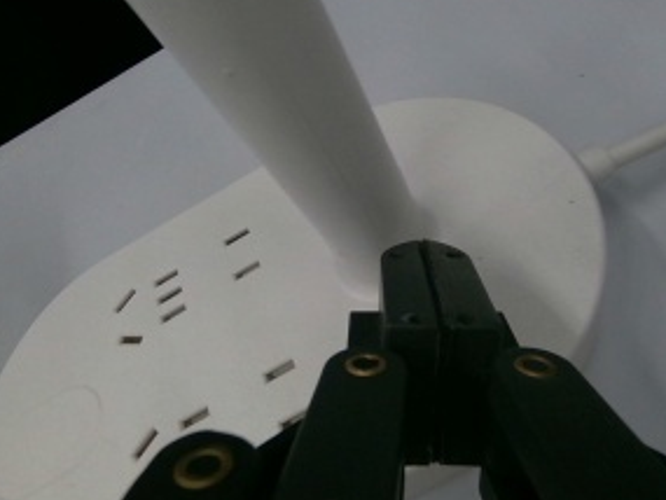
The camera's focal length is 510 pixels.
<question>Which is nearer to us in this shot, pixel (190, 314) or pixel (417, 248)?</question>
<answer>Pixel (417, 248).</answer>
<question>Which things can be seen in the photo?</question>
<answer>black gripper, white base with socket slots, white post, white cord, pale surface</answer>
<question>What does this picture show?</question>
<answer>A black robotic gripper is in front of a white rounded base with socket slots, a thick white post and a cord, on a pale surface.</answer>
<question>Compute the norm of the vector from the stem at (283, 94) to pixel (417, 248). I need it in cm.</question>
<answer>About 3.8 centimetres.</answer>
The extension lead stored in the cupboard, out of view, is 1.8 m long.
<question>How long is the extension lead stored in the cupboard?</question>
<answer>The extension lead in the cupboard is 1.8 m long.</answer>
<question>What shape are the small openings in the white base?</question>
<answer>narrow rectangular slots</answer>
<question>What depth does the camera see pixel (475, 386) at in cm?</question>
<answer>About 7.3 centimetres.</answer>
